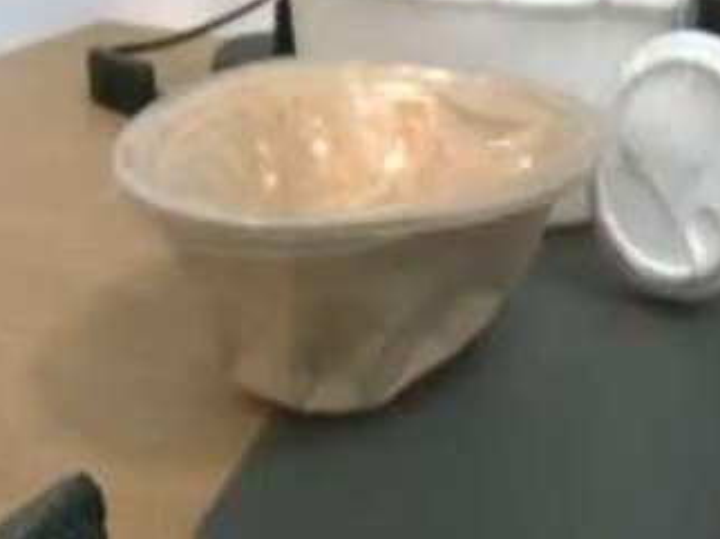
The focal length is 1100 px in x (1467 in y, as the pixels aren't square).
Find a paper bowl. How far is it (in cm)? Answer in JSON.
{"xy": [325, 271], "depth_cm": 30.9}
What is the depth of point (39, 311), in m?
0.41
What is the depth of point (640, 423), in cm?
37.3
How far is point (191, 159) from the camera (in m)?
0.36
